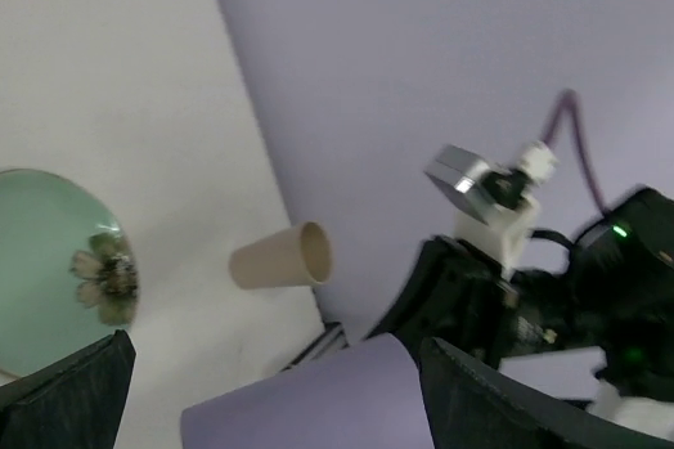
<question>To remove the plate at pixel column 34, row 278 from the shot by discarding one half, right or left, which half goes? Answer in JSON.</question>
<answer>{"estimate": "left"}</answer>
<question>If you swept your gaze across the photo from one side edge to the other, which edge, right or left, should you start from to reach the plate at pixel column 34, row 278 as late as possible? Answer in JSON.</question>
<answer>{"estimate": "right"}</answer>
